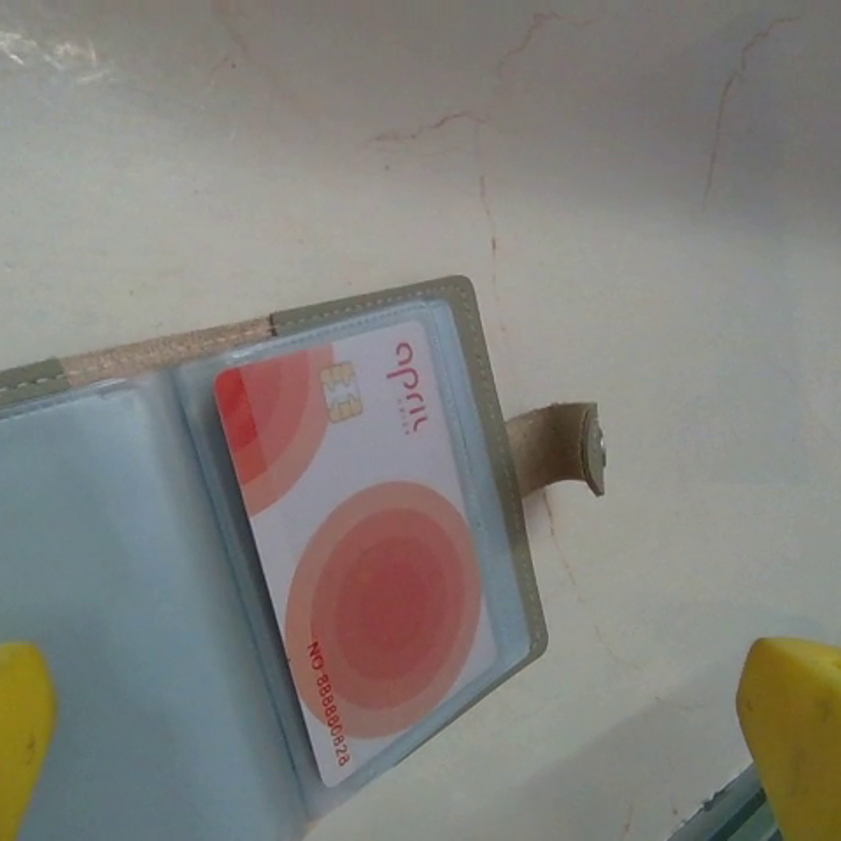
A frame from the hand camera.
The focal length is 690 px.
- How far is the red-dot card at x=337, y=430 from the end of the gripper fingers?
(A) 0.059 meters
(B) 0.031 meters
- A
